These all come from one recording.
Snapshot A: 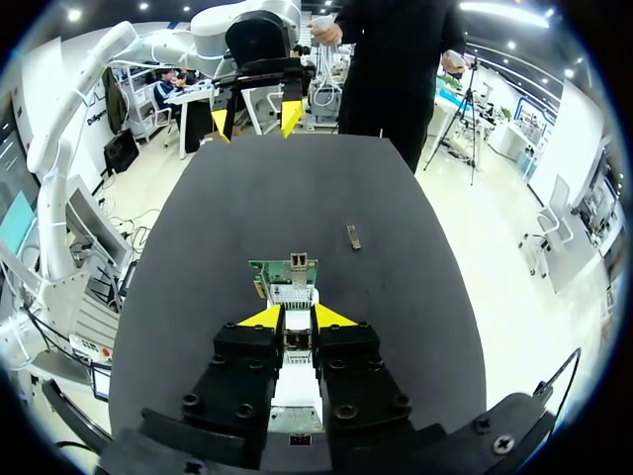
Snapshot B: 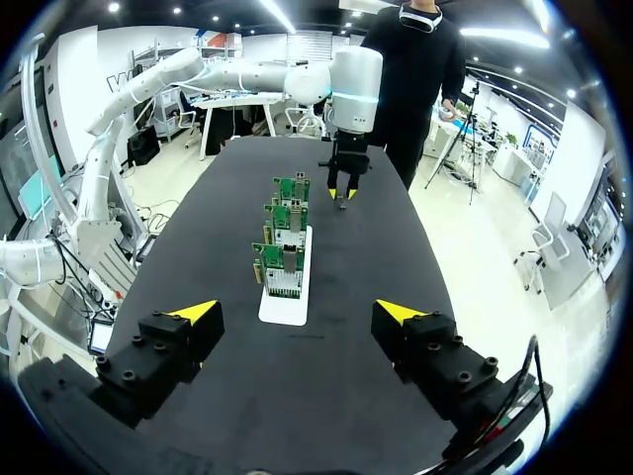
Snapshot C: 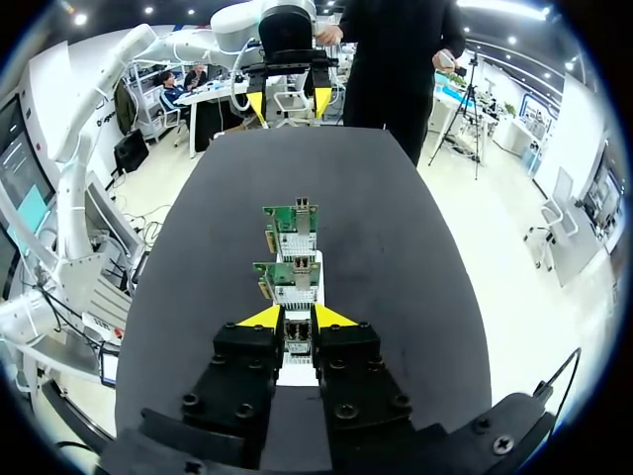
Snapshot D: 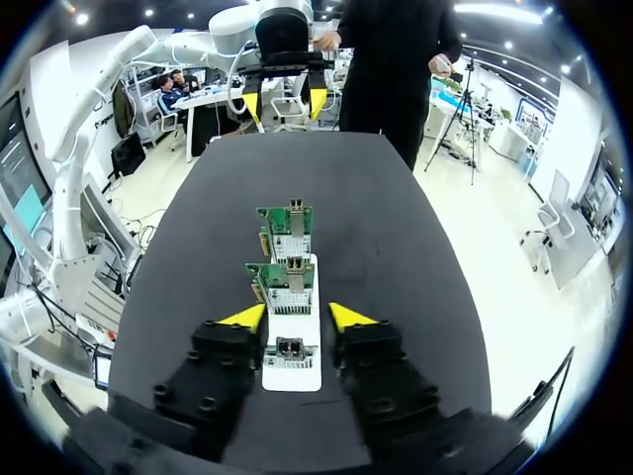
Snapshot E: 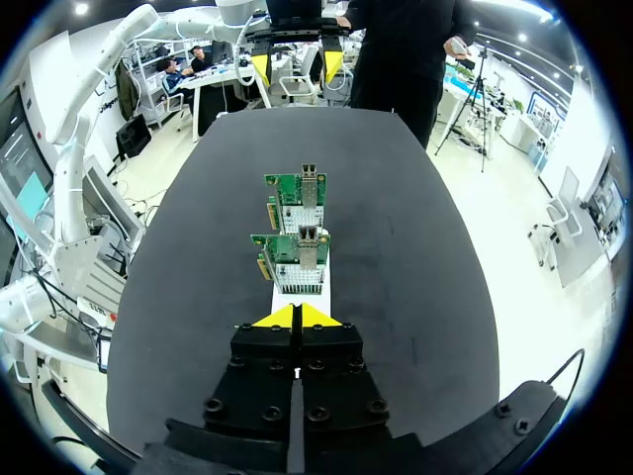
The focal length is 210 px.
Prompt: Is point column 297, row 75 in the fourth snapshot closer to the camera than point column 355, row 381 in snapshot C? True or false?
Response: false

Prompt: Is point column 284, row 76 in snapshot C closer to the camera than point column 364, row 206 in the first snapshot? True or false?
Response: false

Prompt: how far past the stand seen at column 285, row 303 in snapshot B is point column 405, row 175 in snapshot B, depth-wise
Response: about 74.4 cm

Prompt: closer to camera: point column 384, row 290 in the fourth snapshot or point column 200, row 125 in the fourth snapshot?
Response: point column 384, row 290 in the fourth snapshot

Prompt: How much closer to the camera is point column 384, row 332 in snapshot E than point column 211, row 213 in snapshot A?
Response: 18.9 cm

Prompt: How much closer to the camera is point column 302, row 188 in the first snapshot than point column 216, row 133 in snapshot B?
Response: 176.6 cm

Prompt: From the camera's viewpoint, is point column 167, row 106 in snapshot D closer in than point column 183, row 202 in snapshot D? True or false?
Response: false

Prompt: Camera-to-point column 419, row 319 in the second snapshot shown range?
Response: about 7.6 cm

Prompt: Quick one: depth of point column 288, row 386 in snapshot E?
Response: about 6.4 cm

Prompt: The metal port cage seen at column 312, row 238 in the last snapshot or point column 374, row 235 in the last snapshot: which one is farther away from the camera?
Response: point column 374, row 235 in the last snapshot

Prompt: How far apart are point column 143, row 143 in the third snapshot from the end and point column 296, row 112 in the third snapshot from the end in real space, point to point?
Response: about 245.2 cm

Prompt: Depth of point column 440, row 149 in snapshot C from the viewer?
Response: about 218.3 cm

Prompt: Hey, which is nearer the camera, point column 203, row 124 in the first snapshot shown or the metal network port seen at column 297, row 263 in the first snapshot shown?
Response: the metal network port seen at column 297, row 263 in the first snapshot shown

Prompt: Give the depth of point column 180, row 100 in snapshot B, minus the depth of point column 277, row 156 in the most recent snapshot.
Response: 183.1 cm

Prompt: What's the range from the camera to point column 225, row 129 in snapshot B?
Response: about 225.7 cm

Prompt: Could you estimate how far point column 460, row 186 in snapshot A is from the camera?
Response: about 180.1 cm

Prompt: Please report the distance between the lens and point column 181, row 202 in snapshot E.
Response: about 40.5 cm

